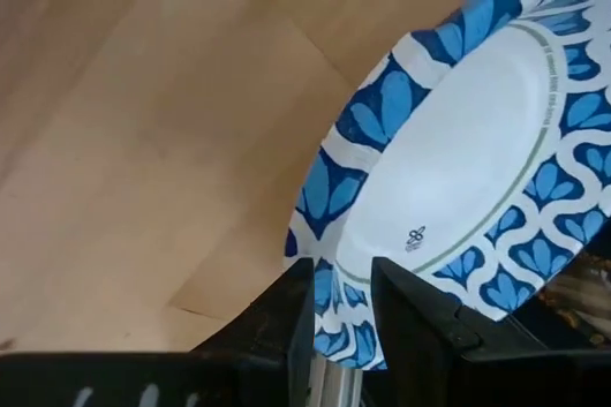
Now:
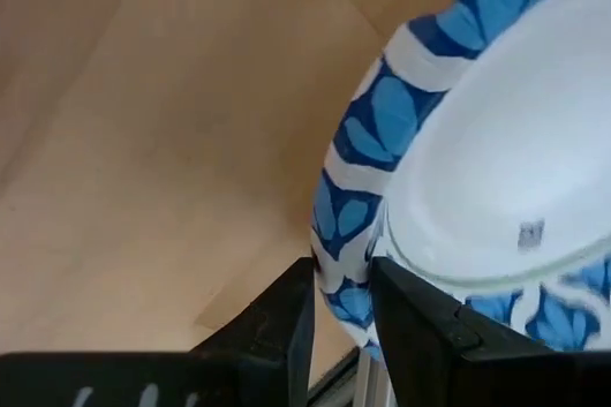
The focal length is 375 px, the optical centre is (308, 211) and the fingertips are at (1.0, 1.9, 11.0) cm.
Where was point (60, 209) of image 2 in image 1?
[51, 199]
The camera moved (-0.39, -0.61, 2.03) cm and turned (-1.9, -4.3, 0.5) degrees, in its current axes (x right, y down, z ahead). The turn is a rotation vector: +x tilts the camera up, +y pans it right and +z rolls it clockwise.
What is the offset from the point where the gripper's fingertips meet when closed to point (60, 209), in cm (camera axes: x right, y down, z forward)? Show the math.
In image 1: (51, 199)
Lens distortion: small
With the camera's turn undone = (51, 199) rotated by (1.9, 4.3, -0.5) degrees = (90, 189)
Shift in x = 90 − 60 = 30 px
Pixels from centre = 90 − 308 = -218 px
Depth = (focal length × move right − pixels from centre × move ahead) / shift = (375 × (-0.39) − (-218) × 2.03) / 30 = (-146.25 − (-442.54)) / 30 = 296.29 / 30 = 9.9 cm
Right of the camera = (x − centre x) × depth / focal length = (60 − 308) × 9.9 / 375 = -6.5 cm
Down from the camera = (y − centre y) × depth / focal length = (209 − 211) × 9.9 / 375 = -0.1 cm
Offset = (right, down, depth) − fingertips = (-6.5, -0.1, 9.9) − (1.0, 1.9, 11.0) = (-7.5, -2.0, -1.1) cm
Between the fingers? no
